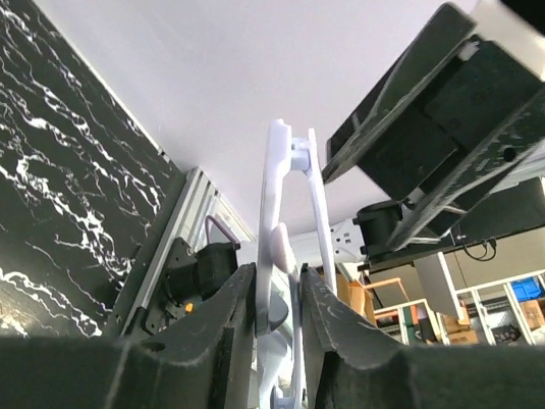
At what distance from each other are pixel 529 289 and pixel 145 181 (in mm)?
4056

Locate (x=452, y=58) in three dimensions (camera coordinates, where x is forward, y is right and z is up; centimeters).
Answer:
(21.5, 9.8, 7.9)

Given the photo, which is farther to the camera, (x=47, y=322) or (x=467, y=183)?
(x=47, y=322)

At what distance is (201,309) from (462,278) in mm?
4950

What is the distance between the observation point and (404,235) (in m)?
0.197

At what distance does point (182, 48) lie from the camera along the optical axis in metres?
0.734

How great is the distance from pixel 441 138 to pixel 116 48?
67.9 cm

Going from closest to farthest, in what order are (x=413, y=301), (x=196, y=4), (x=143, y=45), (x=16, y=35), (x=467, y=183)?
(x=467, y=183)
(x=16, y=35)
(x=196, y=4)
(x=143, y=45)
(x=413, y=301)

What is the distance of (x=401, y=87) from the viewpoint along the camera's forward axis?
209mm

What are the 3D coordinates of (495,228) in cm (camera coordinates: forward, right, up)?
(96.5, 55.4, -6.1)

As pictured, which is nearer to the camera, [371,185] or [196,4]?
[196,4]

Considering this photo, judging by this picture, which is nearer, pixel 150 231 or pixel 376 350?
pixel 376 350

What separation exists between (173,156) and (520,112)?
2.462 feet

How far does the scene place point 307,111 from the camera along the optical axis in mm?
801

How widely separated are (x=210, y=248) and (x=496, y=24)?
1.619 feet

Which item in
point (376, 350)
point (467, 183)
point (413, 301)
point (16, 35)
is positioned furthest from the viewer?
point (413, 301)

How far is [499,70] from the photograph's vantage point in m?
0.210

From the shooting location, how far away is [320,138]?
2.759 feet

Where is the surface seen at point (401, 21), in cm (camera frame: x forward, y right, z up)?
(67.9, 22.0, 31.0)

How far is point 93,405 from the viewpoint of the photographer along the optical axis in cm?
3.1

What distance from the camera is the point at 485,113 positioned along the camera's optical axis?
216 mm

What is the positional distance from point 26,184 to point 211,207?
1.390 ft

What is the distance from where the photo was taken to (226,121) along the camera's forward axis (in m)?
0.828
